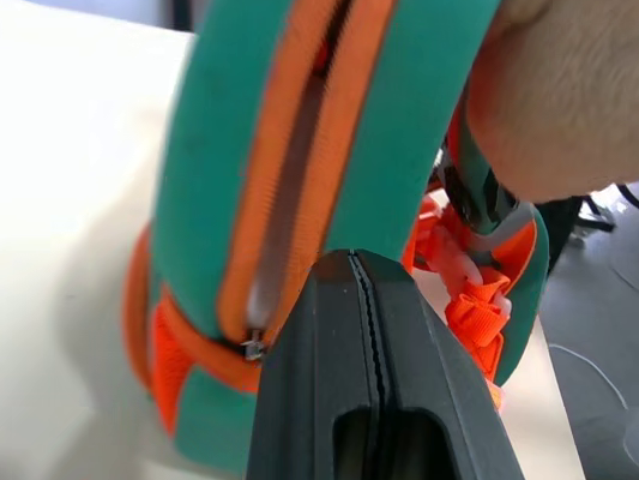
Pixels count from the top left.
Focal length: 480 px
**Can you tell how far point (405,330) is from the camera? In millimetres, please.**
67 millimetres

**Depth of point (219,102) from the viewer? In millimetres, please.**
104 millimetres

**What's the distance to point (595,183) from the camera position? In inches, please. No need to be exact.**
5 inches

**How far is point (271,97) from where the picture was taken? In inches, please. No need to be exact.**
4 inches

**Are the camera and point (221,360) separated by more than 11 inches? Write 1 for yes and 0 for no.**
0

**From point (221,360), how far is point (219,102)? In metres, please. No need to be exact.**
0.07 metres

